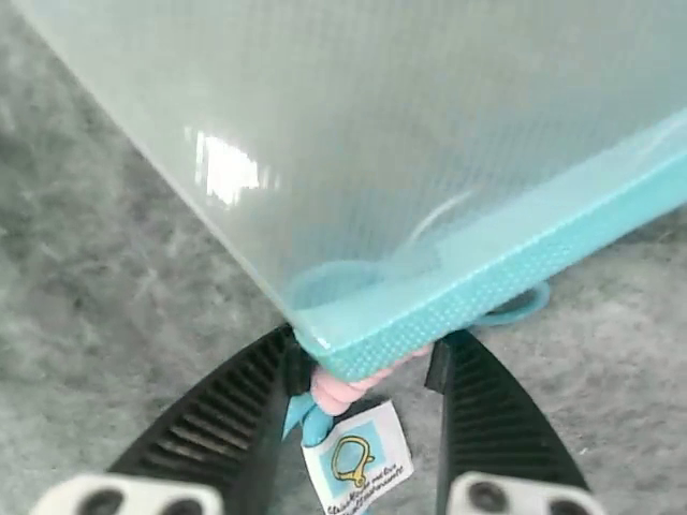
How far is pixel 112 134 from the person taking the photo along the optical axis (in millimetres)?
102

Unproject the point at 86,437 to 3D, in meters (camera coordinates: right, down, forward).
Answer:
(-0.076, 0.051, 0.138)

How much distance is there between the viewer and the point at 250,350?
0.12m

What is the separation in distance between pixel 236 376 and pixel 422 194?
57mm

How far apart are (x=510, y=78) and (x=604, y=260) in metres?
0.05

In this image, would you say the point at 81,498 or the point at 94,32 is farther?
the point at 94,32

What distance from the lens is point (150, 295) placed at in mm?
119

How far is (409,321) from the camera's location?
10.8 centimetres

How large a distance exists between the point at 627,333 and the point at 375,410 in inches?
2.75

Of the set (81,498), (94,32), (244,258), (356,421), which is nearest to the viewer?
(81,498)

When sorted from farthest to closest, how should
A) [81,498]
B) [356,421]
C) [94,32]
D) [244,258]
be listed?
[356,421]
[244,258]
[94,32]
[81,498]

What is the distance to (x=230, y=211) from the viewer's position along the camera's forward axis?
0.11 meters

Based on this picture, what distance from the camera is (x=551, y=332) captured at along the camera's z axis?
125mm

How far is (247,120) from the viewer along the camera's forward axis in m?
0.10

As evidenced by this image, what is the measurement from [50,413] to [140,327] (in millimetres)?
41

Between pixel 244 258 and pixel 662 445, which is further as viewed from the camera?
pixel 662 445

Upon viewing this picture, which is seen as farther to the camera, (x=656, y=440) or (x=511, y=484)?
(x=656, y=440)

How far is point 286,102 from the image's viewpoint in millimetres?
100

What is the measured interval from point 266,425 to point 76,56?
0.08m

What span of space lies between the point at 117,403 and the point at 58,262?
44 mm

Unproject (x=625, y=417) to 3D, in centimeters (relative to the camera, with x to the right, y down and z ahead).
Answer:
(7.8, 4.6, 14.0)

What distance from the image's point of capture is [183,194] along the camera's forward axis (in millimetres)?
108

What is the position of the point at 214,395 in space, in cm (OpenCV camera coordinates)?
(-2.8, 2.8, 10.0)
